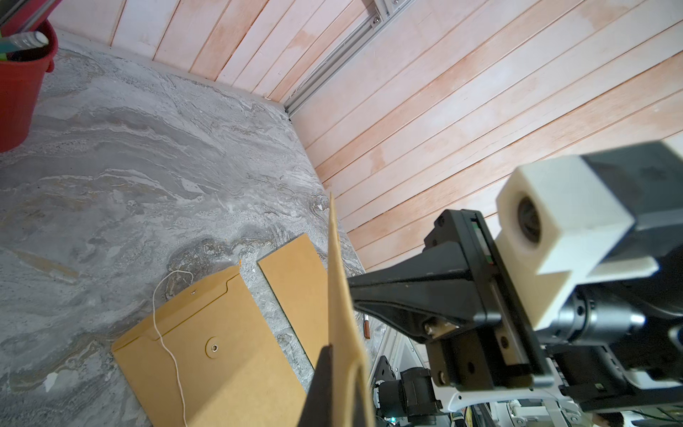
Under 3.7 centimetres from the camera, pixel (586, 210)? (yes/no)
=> No
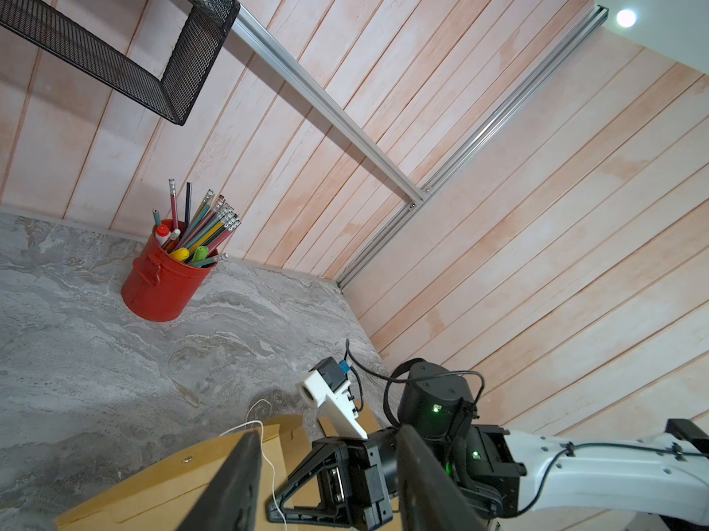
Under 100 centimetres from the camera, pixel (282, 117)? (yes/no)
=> Yes
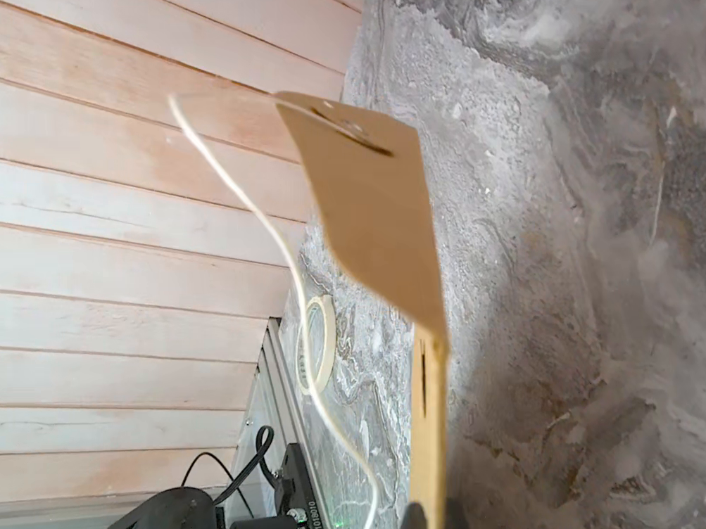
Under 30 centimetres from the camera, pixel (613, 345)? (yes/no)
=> Yes
